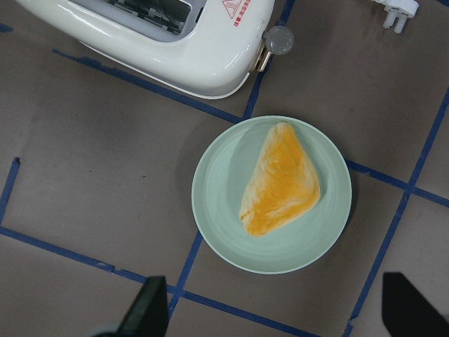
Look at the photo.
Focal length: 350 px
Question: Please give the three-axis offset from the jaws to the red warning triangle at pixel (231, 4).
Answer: 2.4 centimetres left, 16.6 centimetres up and 13.9 centimetres forward to reach the red warning triangle at pixel (231, 4).

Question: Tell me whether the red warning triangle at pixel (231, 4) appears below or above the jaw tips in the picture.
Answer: In the picture, the red warning triangle at pixel (231, 4) is above the jaw tips.

